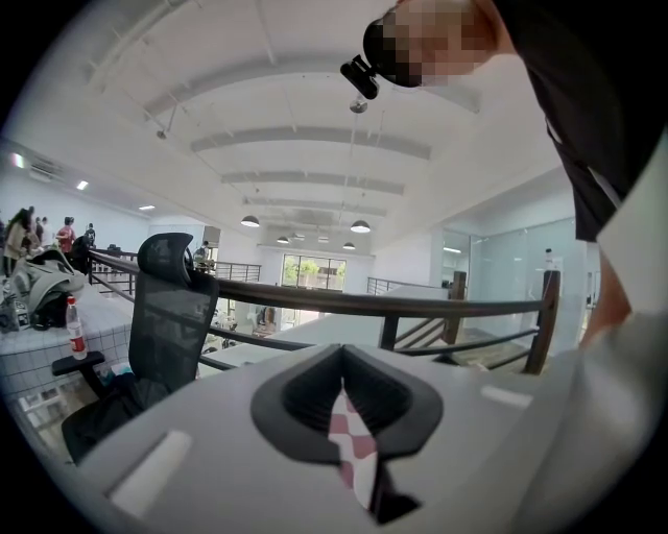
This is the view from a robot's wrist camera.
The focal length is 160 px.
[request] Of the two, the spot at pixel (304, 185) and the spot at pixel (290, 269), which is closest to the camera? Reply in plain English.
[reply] The spot at pixel (304, 185) sits closer.
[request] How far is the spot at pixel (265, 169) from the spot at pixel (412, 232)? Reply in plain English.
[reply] 13.9 ft
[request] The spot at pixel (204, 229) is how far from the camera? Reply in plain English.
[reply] Looks like 15.0 ft.
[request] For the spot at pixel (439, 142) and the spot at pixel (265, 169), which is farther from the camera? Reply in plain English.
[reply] Farther: the spot at pixel (265, 169)
